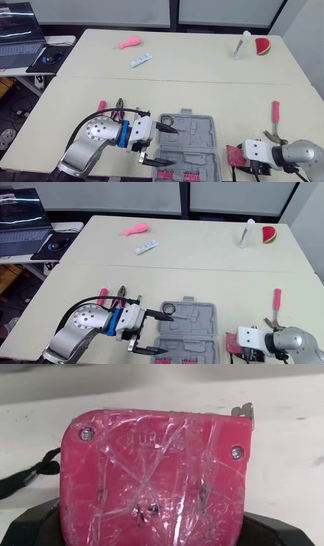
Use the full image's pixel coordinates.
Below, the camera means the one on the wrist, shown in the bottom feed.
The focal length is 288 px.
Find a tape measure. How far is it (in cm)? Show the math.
Pixel: (153, 500)
Edge pixels: (61, 498), (243, 508)
Size in the image = sqrt((243 - 61)**2 + (508 - 498)**2) = 182 px
Real size ~ 5.5 cm
Depth = focal length * real size / size in the image = 288 * 5.5 / 182 = 8.7 cm
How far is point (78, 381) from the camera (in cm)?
11.5
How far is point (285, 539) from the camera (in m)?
0.073
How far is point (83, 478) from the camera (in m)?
0.084
